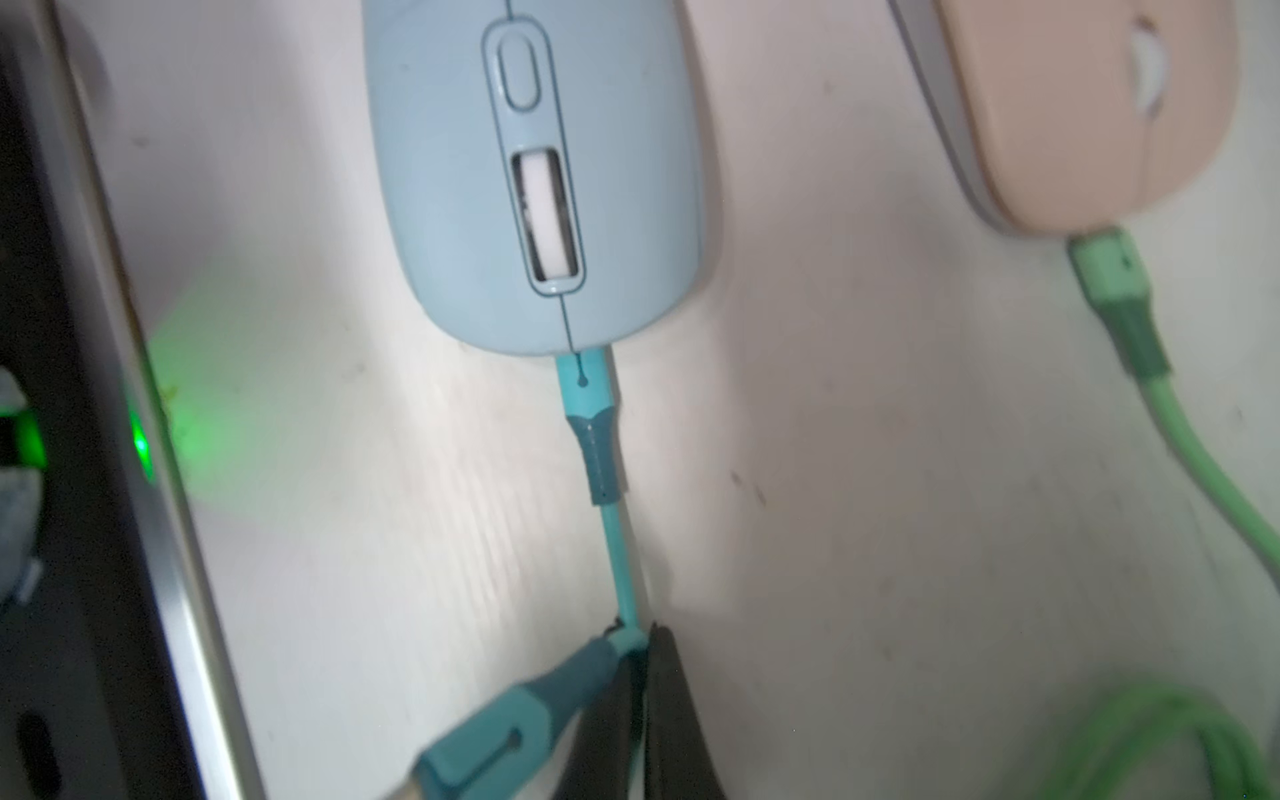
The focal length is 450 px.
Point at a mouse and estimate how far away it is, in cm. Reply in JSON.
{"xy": [540, 154], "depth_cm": 8.1}
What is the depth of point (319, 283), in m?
0.09
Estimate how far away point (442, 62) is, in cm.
8.0
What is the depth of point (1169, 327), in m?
0.10
